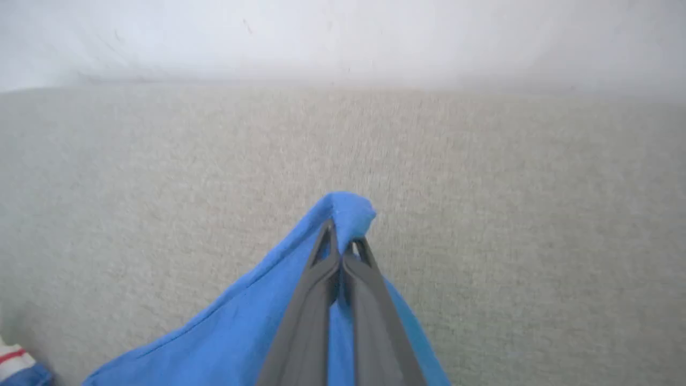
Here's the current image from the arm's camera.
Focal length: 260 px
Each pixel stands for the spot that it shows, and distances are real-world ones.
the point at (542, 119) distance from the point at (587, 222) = 0.092 m
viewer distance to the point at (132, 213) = 0.212 m
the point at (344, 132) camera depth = 0.225 m
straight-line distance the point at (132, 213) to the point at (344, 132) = 0.187 m
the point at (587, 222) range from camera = 0.162 m
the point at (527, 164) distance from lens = 0.187 m
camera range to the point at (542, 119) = 0.207 m
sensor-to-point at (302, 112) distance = 0.246 m
